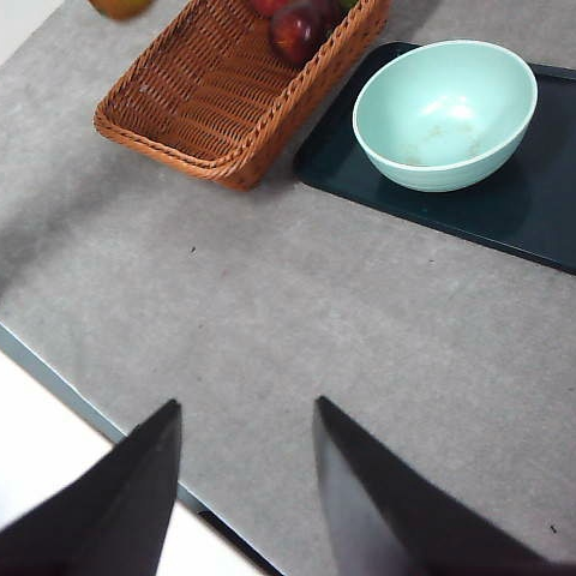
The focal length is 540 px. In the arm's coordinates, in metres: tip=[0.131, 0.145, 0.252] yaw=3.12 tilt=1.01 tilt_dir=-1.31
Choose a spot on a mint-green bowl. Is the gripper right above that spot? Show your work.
Mint-green bowl: at (442, 117)
Spot straight below the gripper: (410, 554)
Gap right in the picture ~ 0.074 m
Gap up in the picture ~ 0.304 m
Picture right, in the arm's axes = (cos(yaw), sin(yaw)) = (cos(3.12), sin(3.12)) = (-1.000, 0.022)
Picture up, in the arm's axes = (-sin(yaw), cos(yaw)) = (-0.022, -1.000)
Move = gap right * picture right + gap up * picture up = 0.074 * (-1.000, 0.022) + 0.304 * (-0.022, -1.000) = (-0.081, -0.302) m
Goal = tip + move = (0.131, 0.145) + (-0.081, -0.302) = (0.050, -0.157) m
Length of the move = sqrt((-0.081)**2 + (-0.302)**2) = 0.313 m
Lined up (within 0.02 m)? 0.313 >= 0.02, so no
